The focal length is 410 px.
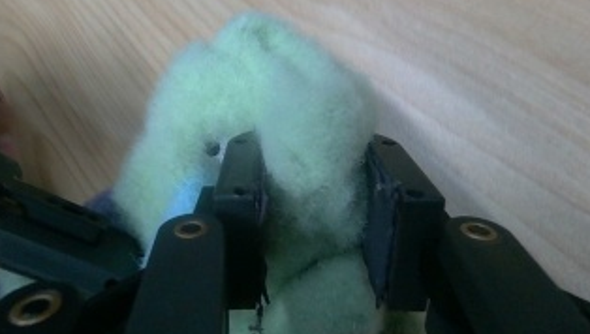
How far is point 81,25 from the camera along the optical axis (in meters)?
0.20

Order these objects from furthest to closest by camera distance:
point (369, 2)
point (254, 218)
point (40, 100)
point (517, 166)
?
point (40, 100), point (369, 2), point (517, 166), point (254, 218)

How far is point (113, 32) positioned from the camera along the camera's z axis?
186 mm

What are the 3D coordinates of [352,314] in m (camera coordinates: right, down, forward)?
(0.011, 0.029, 0.082)

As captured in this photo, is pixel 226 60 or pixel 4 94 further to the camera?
pixel 4 94

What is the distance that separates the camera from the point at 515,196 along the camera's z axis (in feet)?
0.39

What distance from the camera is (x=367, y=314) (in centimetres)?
8.3

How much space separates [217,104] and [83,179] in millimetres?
101

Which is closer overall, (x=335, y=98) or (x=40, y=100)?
(x=335, y=98)

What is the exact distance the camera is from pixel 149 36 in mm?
180

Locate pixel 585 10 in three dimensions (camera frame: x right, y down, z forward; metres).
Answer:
(0.094, -0.051, 0.135)

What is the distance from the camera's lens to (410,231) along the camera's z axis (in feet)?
0.24

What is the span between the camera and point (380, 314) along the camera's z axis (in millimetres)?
85

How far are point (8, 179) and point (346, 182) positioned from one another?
0.08 meters

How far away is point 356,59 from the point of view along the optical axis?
149 mm

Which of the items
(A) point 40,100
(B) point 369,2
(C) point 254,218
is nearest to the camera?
(C) point 254,218

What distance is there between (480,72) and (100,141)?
0.14 metres

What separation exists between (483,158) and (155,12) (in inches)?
6.02

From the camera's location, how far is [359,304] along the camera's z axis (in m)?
0.08

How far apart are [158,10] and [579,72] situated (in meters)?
0.17

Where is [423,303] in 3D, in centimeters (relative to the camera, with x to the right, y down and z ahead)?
(2.4, 2.5, 7.9)

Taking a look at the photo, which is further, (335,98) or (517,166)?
(517,166)

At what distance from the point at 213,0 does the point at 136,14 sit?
0.04 meters
